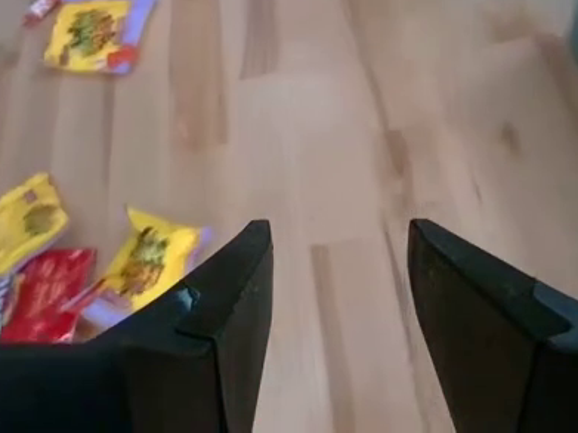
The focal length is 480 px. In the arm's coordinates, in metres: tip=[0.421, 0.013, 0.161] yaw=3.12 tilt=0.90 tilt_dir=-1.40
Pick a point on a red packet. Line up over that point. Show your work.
Red packet: pixel (15, 315)
Where the gripper would land: (398, 351)
Error right in the picture ≈ -0.207 m
Error up in the picture ≈ 0.020 m
Picture right, in the arm's axes = (cos(yaw), sin(yaw)) = (cos(3.12), sin(3.12)) = (-1.000, 0.022)
Picture up, in the arm's axes = (-sin(yaw), cos(yaw)) = (-0.022, -1.000)
Move = error right × picture right + error up × picture up = -0.207 × (-1.000, 0.022) + 0.020 × (-0.022, -1.000) = (0.207, -0.025) m
Target = tip + move = (0.421, 0.013) + (0.207, -0.025) = (0.628, -0.012) m
Distance to move = √(0.207² + (-0.025)²) = 0.209 m
Lined up before the move (within 0.02 m)? 0.209 ≥ 0.02, so no
